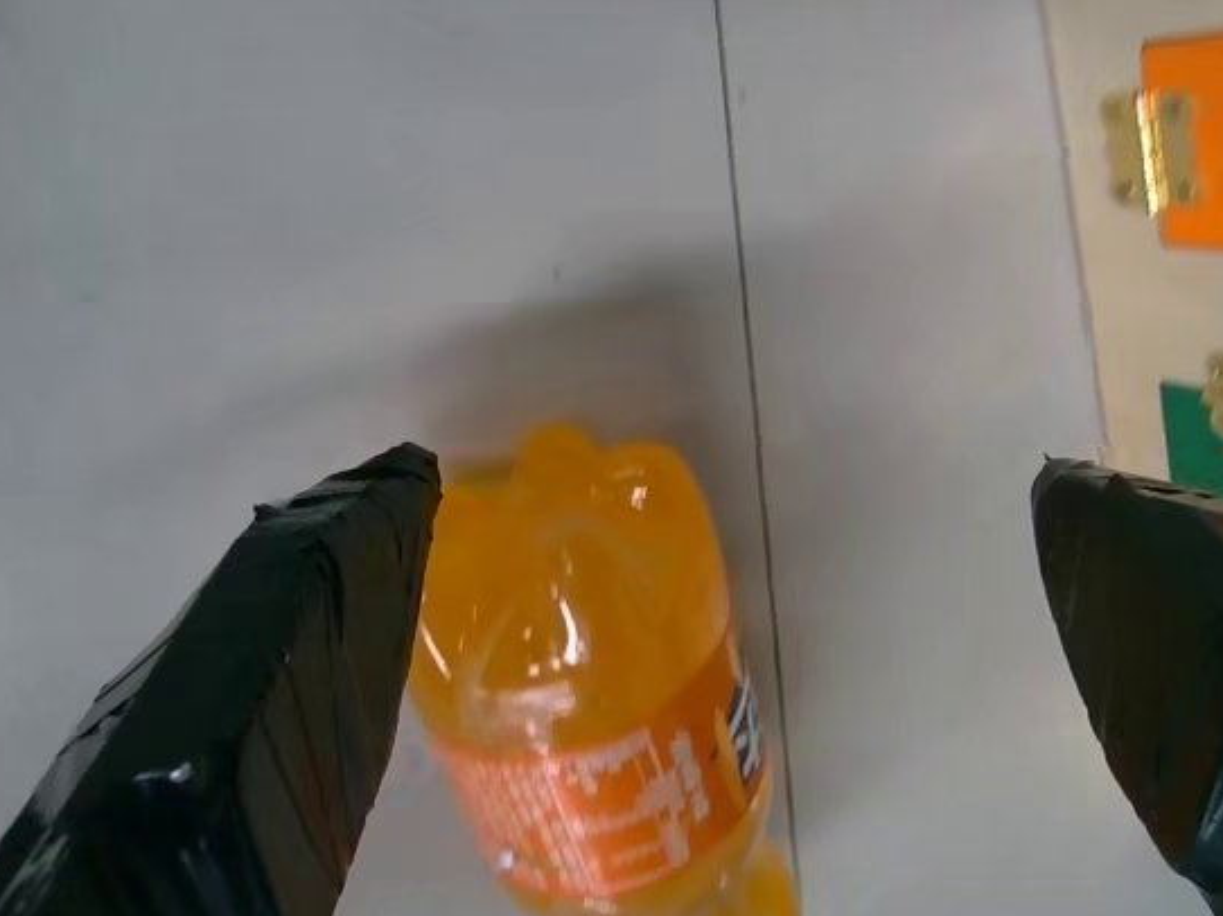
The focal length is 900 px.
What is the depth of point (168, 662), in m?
0.060
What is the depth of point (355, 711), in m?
0.074
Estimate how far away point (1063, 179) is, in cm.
21.5
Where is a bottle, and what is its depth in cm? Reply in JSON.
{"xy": [581, 687], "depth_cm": 12.9}
